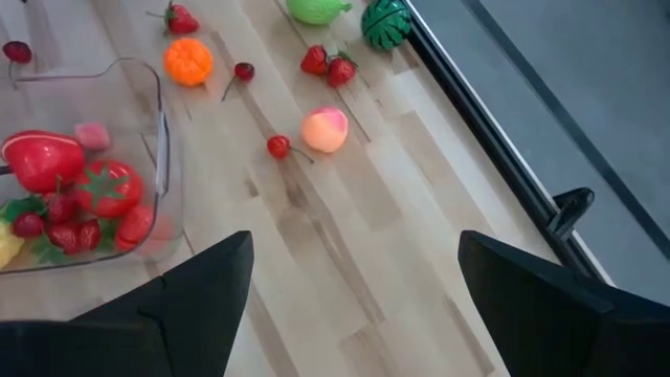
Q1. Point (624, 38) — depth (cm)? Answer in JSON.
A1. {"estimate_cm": 185.9}

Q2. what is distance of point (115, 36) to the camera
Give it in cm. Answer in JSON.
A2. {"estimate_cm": 41.2}

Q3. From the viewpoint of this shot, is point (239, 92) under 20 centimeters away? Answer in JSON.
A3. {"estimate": false}

